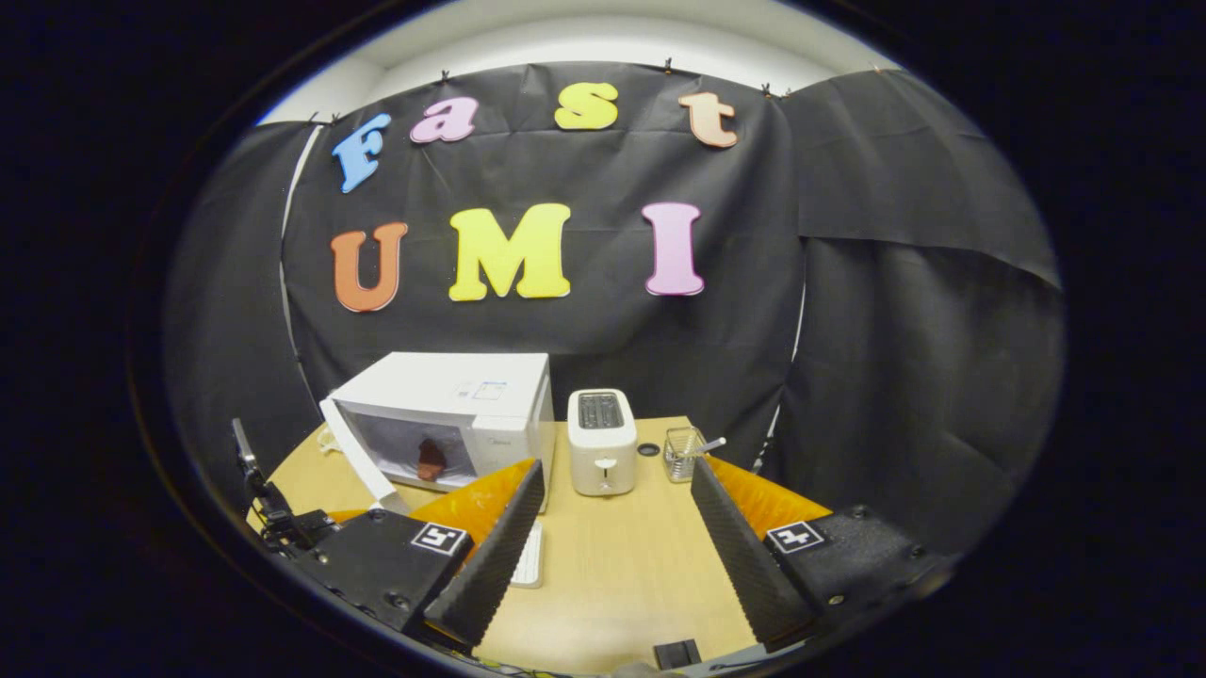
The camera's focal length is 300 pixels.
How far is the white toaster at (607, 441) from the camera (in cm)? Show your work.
True span ≈ 12.2 cm
Edge pixels: (569, 444), (636, 439)
Apparent span = sqrt((636 - 569)^2 + (444 - 439)^2) = 67 px
Distance = focal length * true span / apparent span = 300 * 12.2 / 67 = 54.6 cm
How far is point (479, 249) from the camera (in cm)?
79.7
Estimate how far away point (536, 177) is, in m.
0.748
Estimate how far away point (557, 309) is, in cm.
86.7
